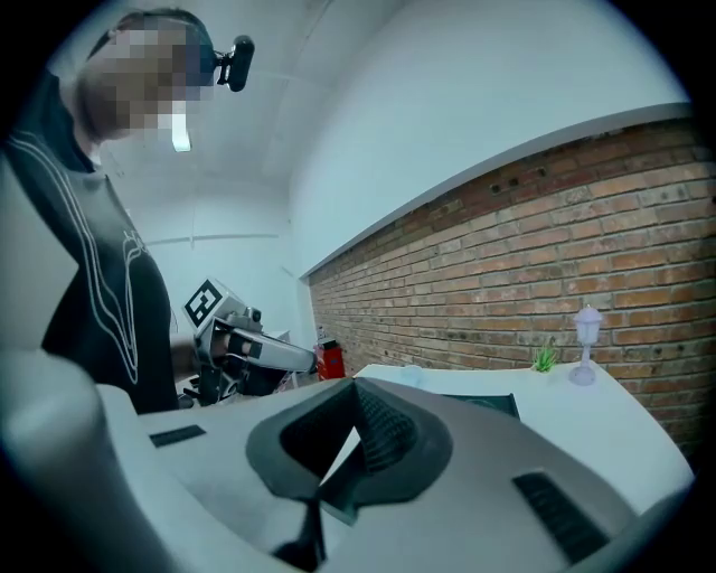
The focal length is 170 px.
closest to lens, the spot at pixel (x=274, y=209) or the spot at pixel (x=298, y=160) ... The spot at pixel (x=298, y=160)
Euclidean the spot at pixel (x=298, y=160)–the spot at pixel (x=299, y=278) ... 5.4ft
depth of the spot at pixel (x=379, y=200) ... 2.8ft
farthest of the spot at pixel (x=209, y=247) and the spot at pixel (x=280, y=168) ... The spot at pixel (x=280, y=168)
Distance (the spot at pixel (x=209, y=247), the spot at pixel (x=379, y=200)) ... 7.3ft
